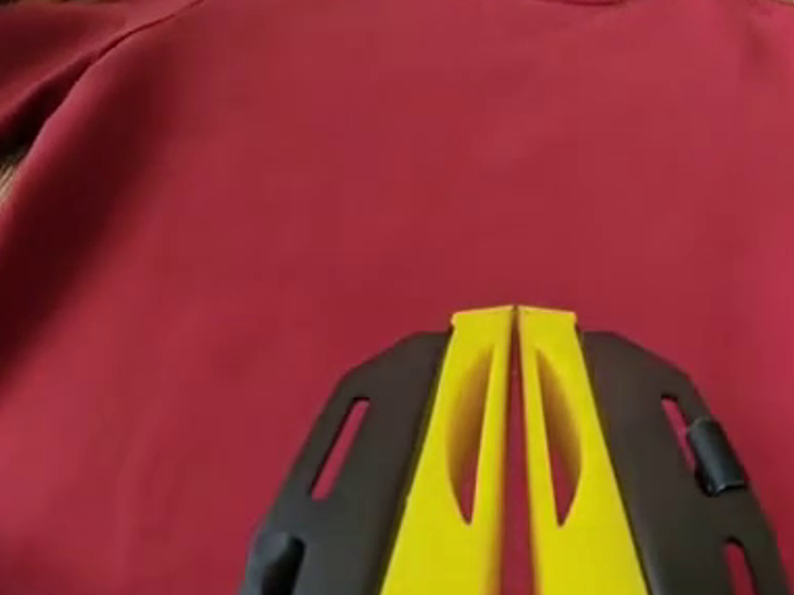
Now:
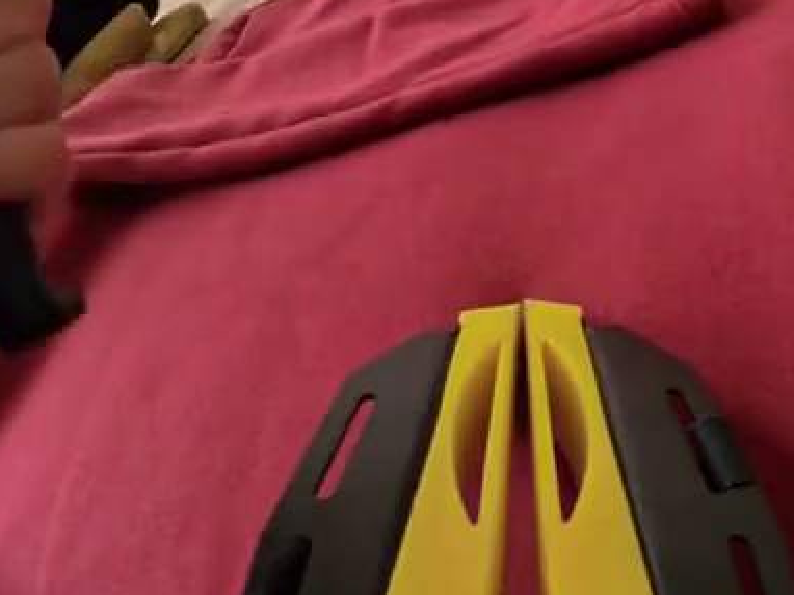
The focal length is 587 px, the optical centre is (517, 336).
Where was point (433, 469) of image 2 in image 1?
moved
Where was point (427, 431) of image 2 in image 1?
moved
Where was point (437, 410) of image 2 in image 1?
moved
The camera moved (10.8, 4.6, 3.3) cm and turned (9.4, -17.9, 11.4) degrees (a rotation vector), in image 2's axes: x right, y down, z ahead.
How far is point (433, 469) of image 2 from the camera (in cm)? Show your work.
In image 1: it moved, so can't triangulate
Depth ≈ 8.5 cm
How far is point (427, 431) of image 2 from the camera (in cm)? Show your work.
In image 1: it moved, so can't triangulate
Depth ≈ 9.1 cm
